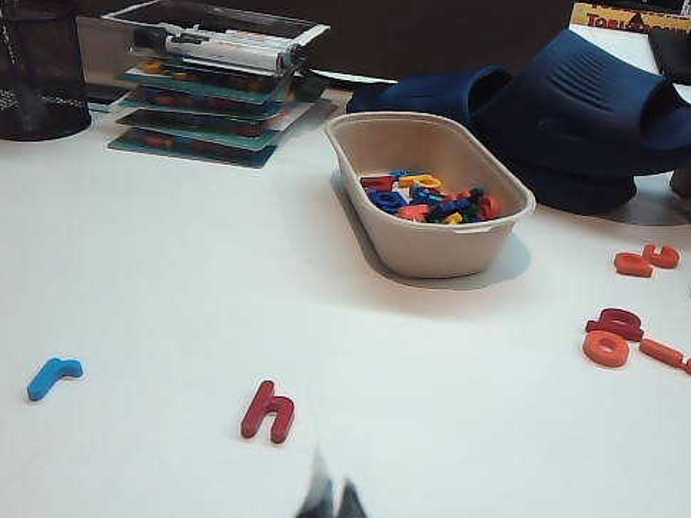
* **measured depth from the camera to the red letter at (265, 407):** 12.0 inches
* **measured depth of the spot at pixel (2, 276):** 15.3 inches
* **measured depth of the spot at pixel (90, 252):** 16.3 inches
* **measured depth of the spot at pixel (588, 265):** 17.1 inches
